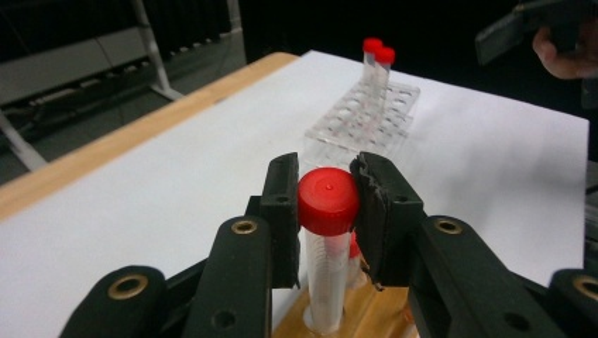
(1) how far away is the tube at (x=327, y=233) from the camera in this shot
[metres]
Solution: 0.090 metres.
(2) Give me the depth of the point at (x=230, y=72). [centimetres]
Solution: Close to 201.3 centimetres.
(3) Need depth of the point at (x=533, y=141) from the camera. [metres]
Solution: Estimated at 0.417 metres.
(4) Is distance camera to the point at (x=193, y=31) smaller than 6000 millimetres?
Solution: Yes.
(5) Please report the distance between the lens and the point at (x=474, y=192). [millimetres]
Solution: About 347 millimetres from the camera.
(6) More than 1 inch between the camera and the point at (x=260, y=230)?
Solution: Yes.
